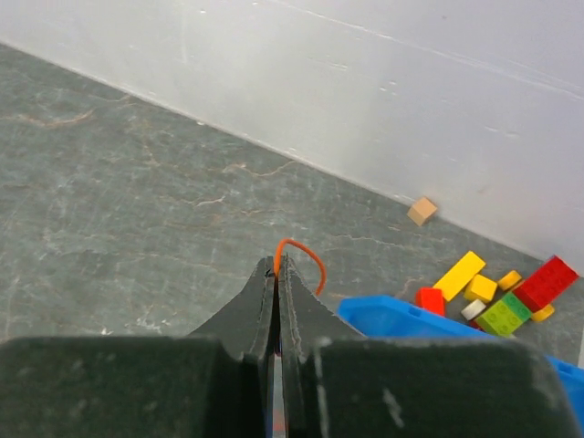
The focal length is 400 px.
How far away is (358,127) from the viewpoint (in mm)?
484

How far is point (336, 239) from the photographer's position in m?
0.531

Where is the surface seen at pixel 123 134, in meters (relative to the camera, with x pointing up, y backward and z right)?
(0.133, -0.610, -0.265)

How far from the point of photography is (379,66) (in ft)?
1.315

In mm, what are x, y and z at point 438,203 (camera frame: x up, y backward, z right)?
(21, -533, 196)

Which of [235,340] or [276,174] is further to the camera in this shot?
[276,174]

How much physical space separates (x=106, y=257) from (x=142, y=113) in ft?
0.827

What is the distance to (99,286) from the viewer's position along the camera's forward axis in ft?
1.627

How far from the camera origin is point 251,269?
0.510 meters

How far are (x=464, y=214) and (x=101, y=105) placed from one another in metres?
0.584

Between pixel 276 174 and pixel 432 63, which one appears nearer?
pixel 432 63

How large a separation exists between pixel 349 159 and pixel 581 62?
0.900 ft

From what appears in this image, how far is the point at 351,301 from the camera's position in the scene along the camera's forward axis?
16.53 inches

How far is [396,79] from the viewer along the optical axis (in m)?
0.405

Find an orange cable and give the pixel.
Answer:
[309, 252]

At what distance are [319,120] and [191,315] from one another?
0.961ft

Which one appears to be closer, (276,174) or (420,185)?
(420,185)

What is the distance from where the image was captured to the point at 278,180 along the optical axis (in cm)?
57.5

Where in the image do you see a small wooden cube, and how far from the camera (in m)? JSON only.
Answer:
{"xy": [421, 211], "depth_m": 0.527}
